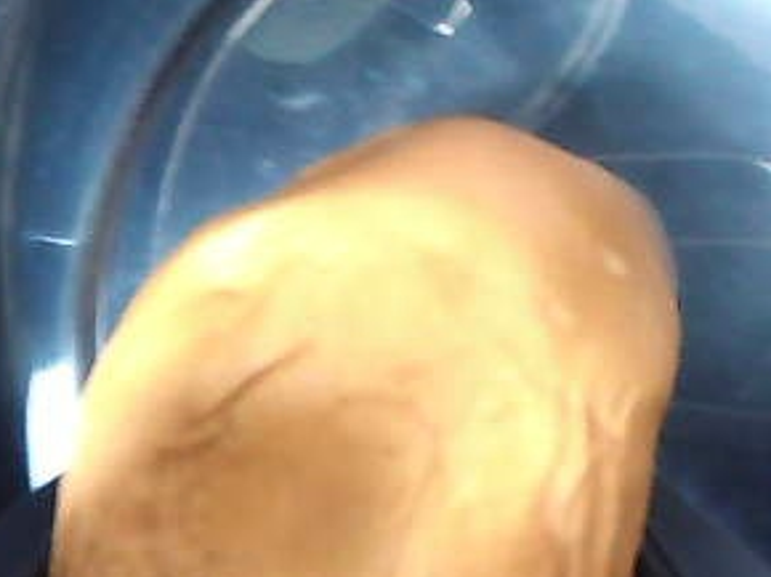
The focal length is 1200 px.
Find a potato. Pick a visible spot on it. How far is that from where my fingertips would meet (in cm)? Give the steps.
Where the fingertips would meet: pixel (336, 494), depth ≈ 12.3 cm
Potato: pixel (360, 450), depth ≈ 9.1 cm
Ahead = object depth − fingertip depth = 9.1 − 12.3 = -3.2 cm
Right of the fingertips ≈ 0.2 cm
Down from the fingertips ≈ -1.1 cm
Straight-line distance = √(ahead² + right² + down²) = √((-3.2)² + 0.2² + (-1.1)²) = 3.4 cm
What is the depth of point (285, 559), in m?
0.088
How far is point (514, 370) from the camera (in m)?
0.096
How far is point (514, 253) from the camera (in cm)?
10.3
